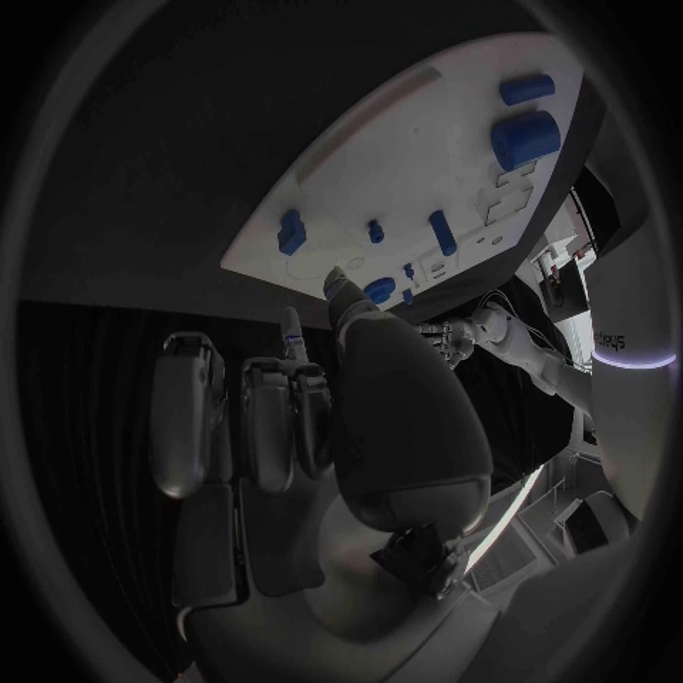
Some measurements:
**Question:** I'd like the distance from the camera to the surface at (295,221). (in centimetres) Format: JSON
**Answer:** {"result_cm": 13.8}

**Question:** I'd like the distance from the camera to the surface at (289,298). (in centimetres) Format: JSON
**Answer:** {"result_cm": 28.5}

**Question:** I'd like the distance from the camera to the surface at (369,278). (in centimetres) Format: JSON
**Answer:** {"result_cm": 29.2}

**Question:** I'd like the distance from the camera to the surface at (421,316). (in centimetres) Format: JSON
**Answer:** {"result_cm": 70.0}

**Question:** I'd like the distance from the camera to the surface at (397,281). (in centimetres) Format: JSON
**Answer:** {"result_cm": 33.0}

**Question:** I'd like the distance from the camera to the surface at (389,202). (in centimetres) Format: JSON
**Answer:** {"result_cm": 14.4}

